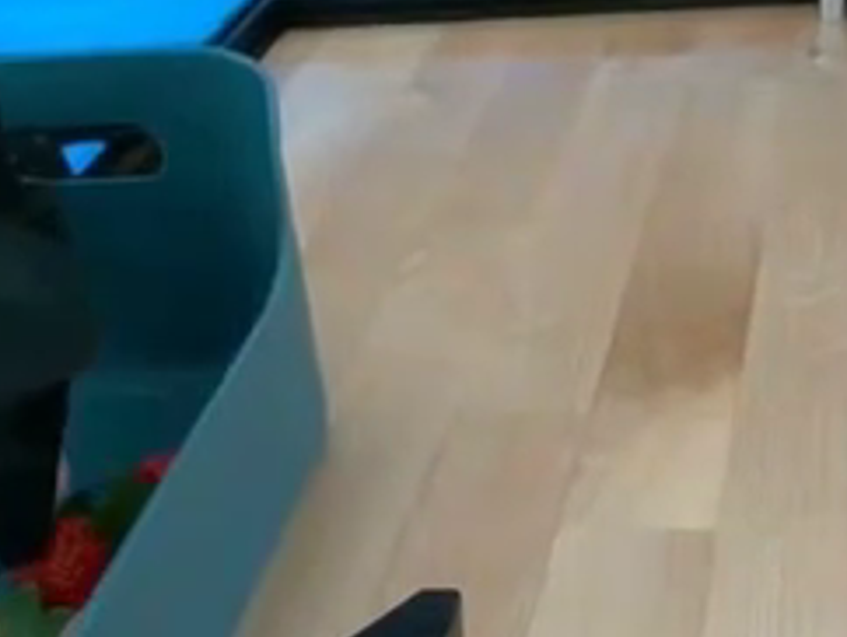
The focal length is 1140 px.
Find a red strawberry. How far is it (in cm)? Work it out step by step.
Pixel: (64, 575)
Edges: (49, 606), (93, 523)
Size in the image = sqrt((93 - 49)**2 + (606 - 523)**2) = 94 px
Actual size ~ 2.6 cm
Distance from the camera = focal length * actual size / size in the image = 1140 * 2.6 / 94 = 31.5 cm
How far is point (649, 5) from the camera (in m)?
0.597
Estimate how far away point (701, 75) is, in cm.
53.6
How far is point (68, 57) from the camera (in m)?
0.341
